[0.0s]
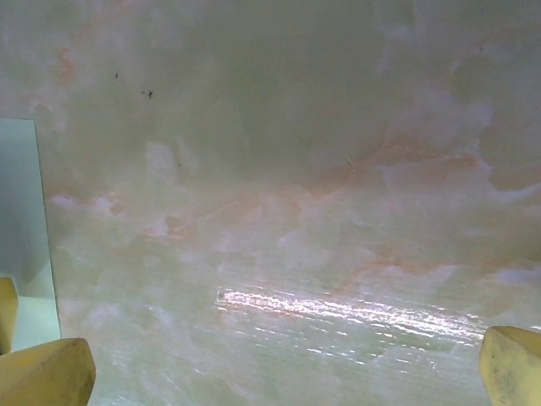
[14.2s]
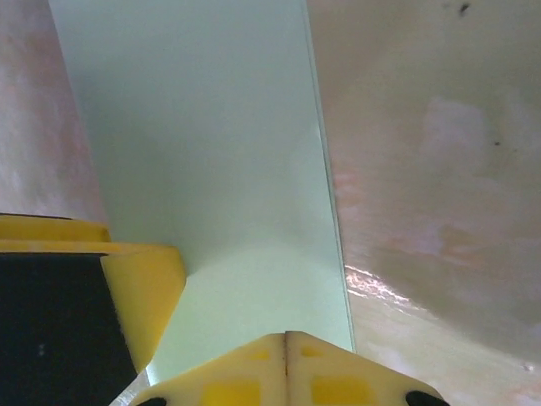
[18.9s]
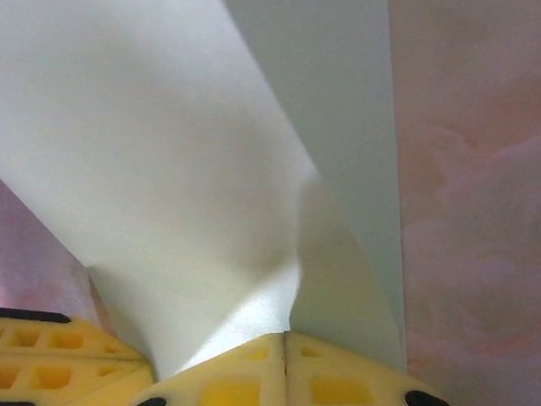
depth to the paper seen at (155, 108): 89 mm
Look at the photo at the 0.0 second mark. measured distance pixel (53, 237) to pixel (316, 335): 130 mm
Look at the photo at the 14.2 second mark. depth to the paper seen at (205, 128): 130 mm
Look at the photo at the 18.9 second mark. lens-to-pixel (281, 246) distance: 83 mm
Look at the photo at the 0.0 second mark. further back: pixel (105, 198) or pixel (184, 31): pixel (105, 198)
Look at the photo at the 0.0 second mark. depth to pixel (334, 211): 126 mm
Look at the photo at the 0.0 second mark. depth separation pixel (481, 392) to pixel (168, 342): 49 mm
